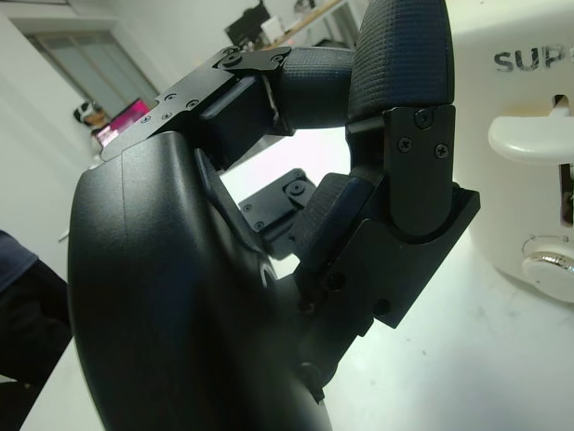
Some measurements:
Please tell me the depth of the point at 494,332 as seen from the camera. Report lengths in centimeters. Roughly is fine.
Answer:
I'd say 15 centimeters.
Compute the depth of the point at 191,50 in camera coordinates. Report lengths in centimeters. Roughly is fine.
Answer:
That's 317 centimeters.
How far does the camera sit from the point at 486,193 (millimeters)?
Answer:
That's 134 millimeters.
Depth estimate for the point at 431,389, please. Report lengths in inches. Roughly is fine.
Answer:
About 6 inches from the camera.
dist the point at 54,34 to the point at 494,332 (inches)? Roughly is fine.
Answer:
Looks like 145 inches.
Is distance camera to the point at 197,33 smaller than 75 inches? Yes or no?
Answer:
no
